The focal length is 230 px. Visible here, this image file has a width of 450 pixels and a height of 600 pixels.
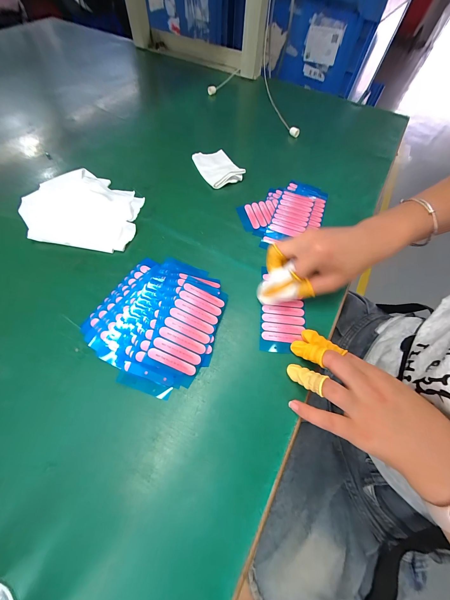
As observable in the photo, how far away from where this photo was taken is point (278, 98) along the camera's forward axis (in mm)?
536

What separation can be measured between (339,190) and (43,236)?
0.473m

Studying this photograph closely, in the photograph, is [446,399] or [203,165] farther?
[203,165]

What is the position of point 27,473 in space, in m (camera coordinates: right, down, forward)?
(-0.172, 0.150, 0.199)

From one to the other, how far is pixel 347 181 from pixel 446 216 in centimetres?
20.6

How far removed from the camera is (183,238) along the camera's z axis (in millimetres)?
336

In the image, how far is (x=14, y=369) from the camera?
0.239 m

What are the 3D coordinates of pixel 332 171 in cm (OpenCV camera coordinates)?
(20.7, -24.9, 44.5)

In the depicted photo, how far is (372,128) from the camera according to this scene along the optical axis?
1.720 ft

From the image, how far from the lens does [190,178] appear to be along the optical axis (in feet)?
1.337

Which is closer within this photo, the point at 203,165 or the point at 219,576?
the point at 219,576

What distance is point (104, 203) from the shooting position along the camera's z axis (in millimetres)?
351

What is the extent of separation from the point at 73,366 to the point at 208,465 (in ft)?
0.556

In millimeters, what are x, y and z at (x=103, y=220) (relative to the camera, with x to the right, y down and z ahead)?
(-178, -116, 336)

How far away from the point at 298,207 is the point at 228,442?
338 millimetres

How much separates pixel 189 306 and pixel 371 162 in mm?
483

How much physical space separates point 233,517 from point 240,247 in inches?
11.54

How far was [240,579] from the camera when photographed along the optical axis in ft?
0.567

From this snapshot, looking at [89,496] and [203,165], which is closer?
[89,496]

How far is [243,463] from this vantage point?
20.9 centimetres

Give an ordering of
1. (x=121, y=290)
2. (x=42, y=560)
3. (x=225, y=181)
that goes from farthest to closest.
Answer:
(x=225, y=181)
(x=121, y=290)
(x=42, y=560)

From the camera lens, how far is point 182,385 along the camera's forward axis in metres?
0.239

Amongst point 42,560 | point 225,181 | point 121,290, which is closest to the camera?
point 42,560
